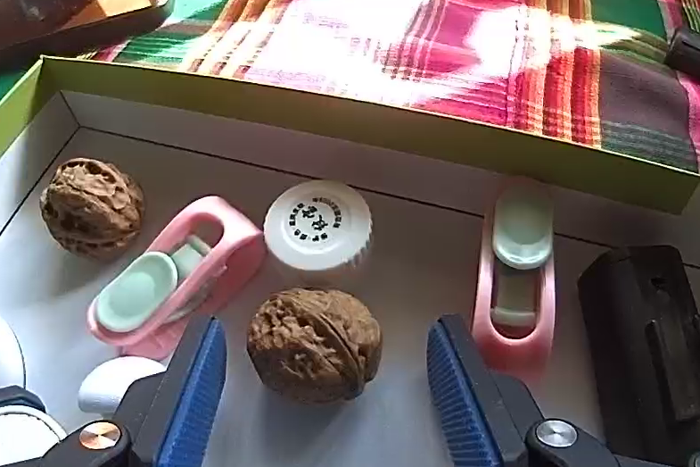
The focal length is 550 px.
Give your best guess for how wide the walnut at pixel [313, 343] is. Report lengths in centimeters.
2.9

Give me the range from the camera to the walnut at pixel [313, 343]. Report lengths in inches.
4.3

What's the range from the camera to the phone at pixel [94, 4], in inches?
9.3

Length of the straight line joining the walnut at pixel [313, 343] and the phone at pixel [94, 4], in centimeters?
20.5

